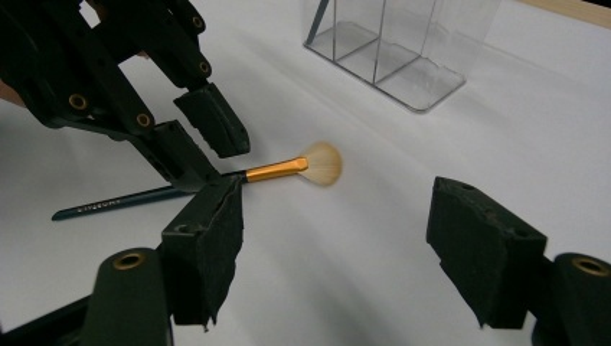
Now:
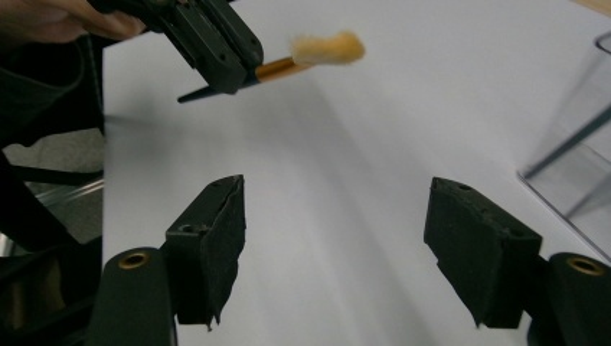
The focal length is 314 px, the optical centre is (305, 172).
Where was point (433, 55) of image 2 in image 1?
out of view
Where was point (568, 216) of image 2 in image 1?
[334, 60]
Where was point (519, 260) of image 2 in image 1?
on the gripper
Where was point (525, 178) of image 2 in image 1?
[307, 45]
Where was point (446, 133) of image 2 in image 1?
[251, 30]
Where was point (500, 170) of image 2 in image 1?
[291, 45]
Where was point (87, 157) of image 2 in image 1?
out of view
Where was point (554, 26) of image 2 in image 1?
out of view
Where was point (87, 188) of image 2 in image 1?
out of view
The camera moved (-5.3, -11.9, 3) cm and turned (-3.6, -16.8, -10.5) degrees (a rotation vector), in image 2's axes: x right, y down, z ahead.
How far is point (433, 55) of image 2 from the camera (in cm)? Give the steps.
In image 1: out of view, so can't triangulate
Estimated depth: about 31.4 cm
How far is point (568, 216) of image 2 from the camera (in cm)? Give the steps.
In image 1: (334, 60)
Lens distortion: small
With the camera's turn undone = (334, 60) rotated by (3.6, 16.8, 10.5) degrees = (459, 43)
Shift in y = 43 - 216 = -173 px
Pixels from centre = 43 - 172 = -129 px
Depth = (focal length * move down - pixels from centre * move ahead) / shift = (314 * (-11.9) - (-129) * 3) / (-173) = (-3736.6 - (-387)) / (-173) = -3349.6 / (-173) = 19.4 cm
